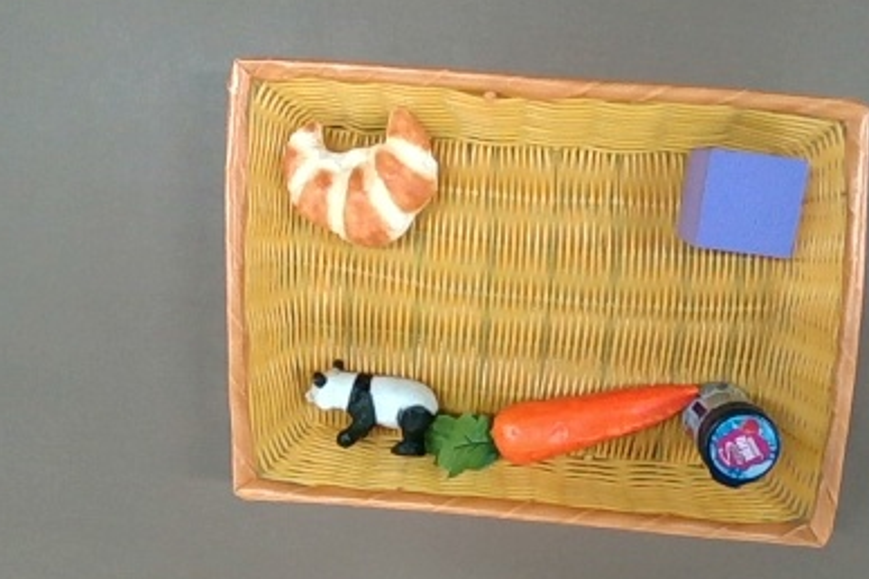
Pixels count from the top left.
Input: Which one, the carrot or the purple block at (746,203), is not the leftmost of the two?
Output: the purple block
Input: Lit by the same flash from equal distance, which of the purple block at (746,203) or the orange-yellow woven tray at (257,290) would block less of the light?
Output: the purple block
Input: Which is nearer the left edge of the frame, the carrot or the toy panda?
Output: the toy panda
Input: If the image's left-right axis were reversed, which side of the purple block at (746,203) would the toy panda be on: right or left?
Output: right
